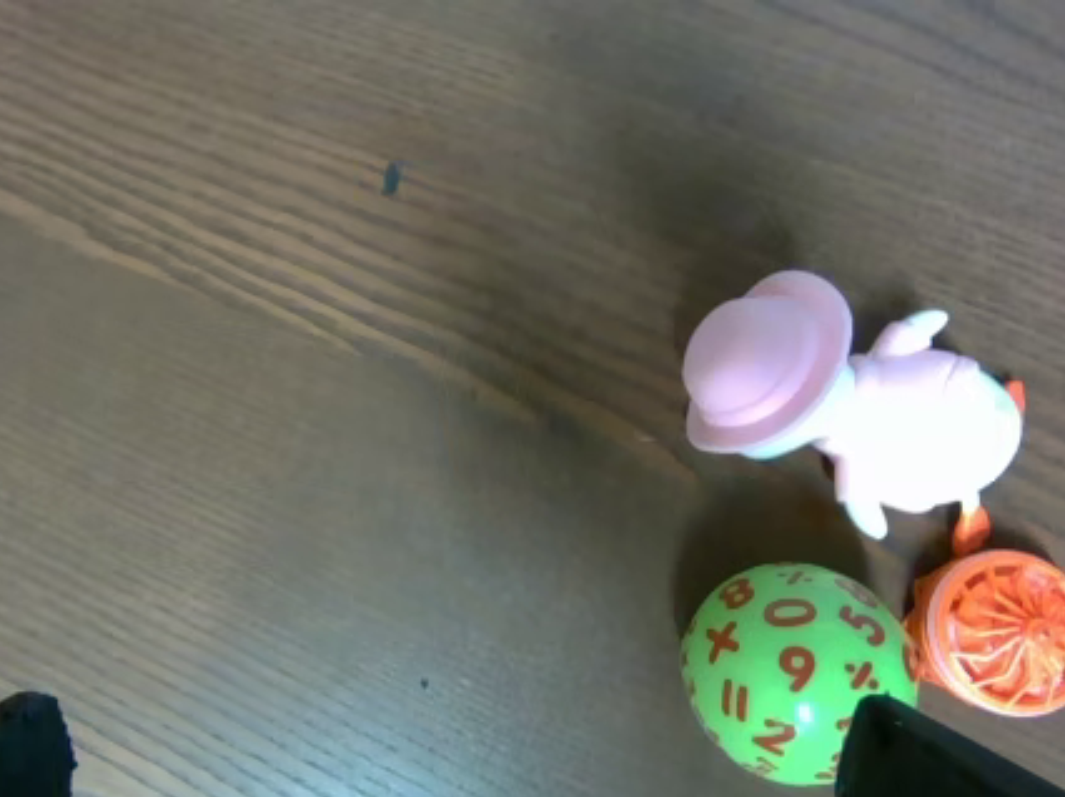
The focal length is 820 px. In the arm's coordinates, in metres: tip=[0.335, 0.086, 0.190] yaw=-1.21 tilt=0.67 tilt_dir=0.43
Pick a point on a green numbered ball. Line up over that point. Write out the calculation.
Green numbered ball: pixel (793, 640)
Spot straight below the gripper: (462, 666)
Gap right in the picture ≈ 0.094 m
Gap up in the picture ≈ 0.011 m
Picture right, in the arm's axes = (cos(yaw), sin(yaw)) = (cos(-1.21), sin(-1.21)) = (0.353, -0.936)
Picture up, in the arm's axes = (-sin(yaw), cos(yaw)) = (0.936, 0.353)
Move = gap right × picture right + gap up × picture up = 0.094 × (0.353, -0.936) + 0.011 × (0.936, 0.353) = (0.043, -0.084) m
New position = tip + move = (0.335, 0.086) + (0.043, -0.084) = (0.378, 0.002) m
Length of the move = √(0.043² + (-0.084)²) = 0.094 m
Lined up already (within 0.02 m)? 0.094 ≥ 0.02, so no
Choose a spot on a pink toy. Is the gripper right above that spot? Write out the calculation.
Pink toy: pixel (910, 417)
Spot straight below the gripper: (462, 666)
Gap right in the picture ≈ 0.144 m
Gap up in the picture ≈ 0.080 m
Picture right, in the arm's axes = (cos(yaw), sin(yaw)) = (cos(-1.21), sin(-1.21)) = (0.353, -0.936)
Picture up, in the arm's axes = (-sin(yaw), cos(yaw)) = (0.936, 0.353)
Move = gap right × picture right + gap up × picture up = 0.144 × (0.353, -0.936) + 0.080 × (0.936, 0.353) = (0.126, -0.107) m
New position = tip + move = (0.335, 0.086) + (0.126, -0.107) = (0.461, -0.021) m
Length of the move = √(0.126² + (-0.107)²) = 0.165 m
Lined up (within 0.02 m)? 0.165 ≥ 0.02, so no
